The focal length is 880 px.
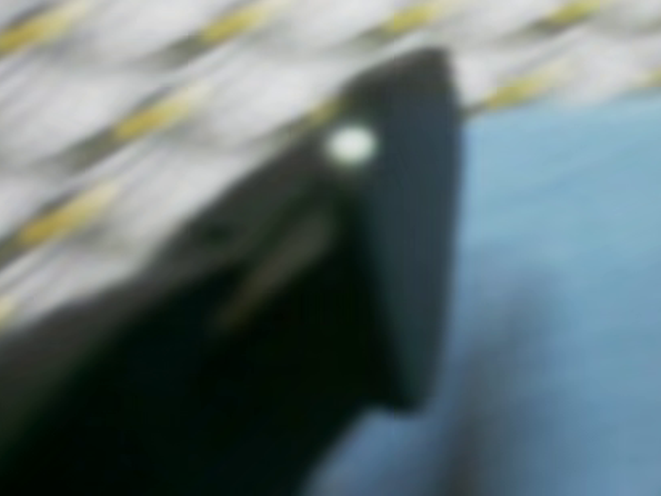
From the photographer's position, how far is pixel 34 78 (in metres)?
0.19

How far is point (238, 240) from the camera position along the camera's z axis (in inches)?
3.51

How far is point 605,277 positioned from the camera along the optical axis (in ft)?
0.61

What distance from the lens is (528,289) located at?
0.19m

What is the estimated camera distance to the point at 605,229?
18.8cm

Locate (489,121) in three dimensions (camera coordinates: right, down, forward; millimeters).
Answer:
(34, -28, 191)

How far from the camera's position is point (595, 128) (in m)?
0.19

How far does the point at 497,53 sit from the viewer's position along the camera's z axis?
19.2cm

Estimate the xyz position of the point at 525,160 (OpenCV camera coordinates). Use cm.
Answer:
(4.2, -1.9, 19.0)

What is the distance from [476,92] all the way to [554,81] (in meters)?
0.02

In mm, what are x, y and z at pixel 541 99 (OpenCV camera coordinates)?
(46, -33, 191)

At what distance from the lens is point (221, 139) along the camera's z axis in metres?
0.19

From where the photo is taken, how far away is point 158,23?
194mm
